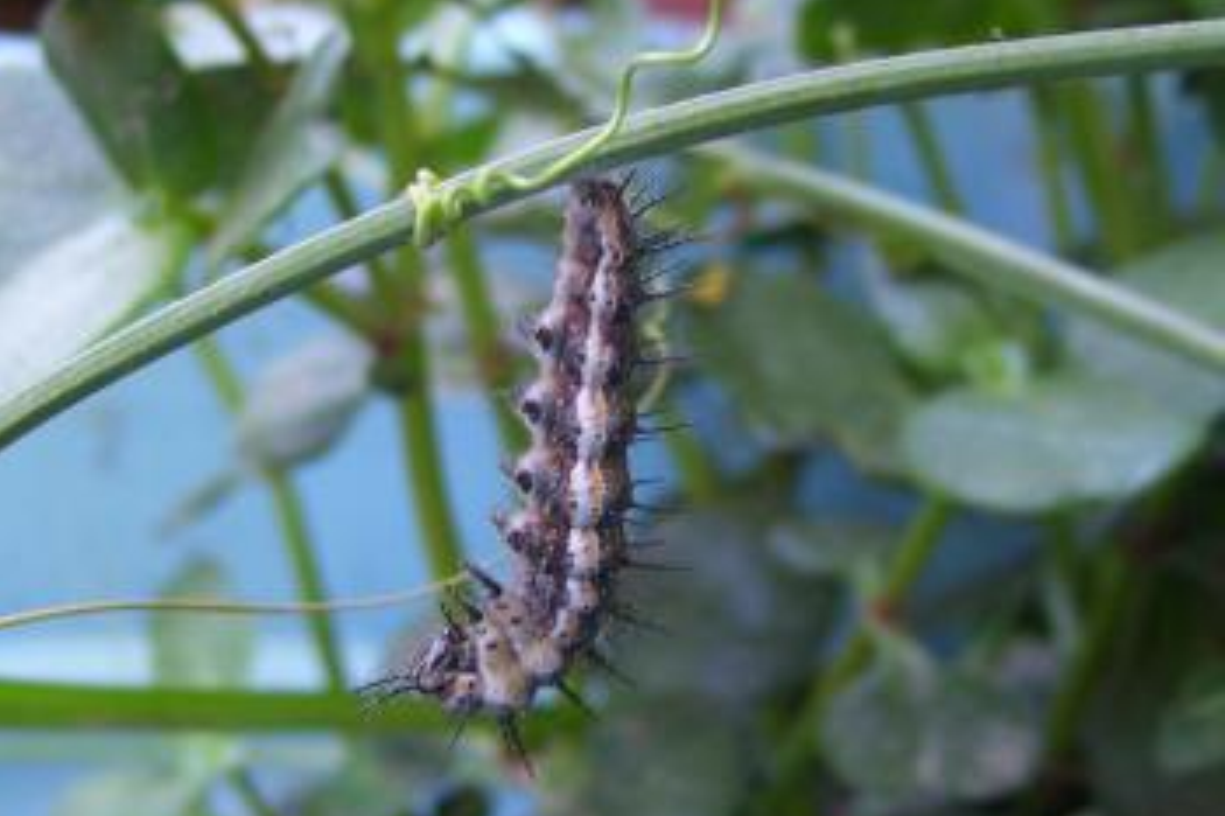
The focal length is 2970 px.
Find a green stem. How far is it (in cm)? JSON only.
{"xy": [411, 260], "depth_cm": 25.2}
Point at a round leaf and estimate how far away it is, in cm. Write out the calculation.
Location: (1044, 443)
Endpoints: (904, 450), (1198, 439)
Size in pixels = √((1198 − 904)² + (450 − 439)²) = 294 px
Actual size ≈ 2.3 cm
Distance from the camera = focal length × actual size ÷ size in pixels = 2970 × 2.3 ÷ 294 = 23.2 cm
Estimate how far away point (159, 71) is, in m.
0.224
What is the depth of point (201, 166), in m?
0.227
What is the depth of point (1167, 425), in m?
0.231
